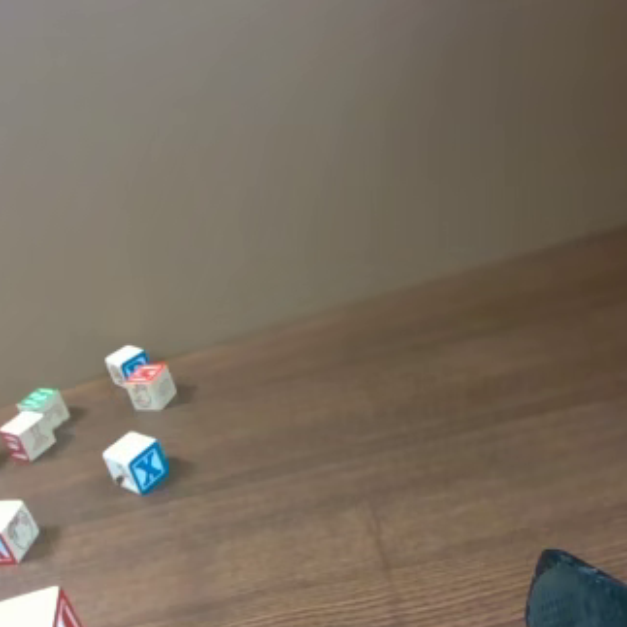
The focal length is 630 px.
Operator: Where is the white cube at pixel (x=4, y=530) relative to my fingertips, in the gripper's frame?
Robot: 0.146 m to the left, then 0.209 m down, then 0.252 m forward
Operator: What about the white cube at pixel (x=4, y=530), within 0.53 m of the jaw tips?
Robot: yes
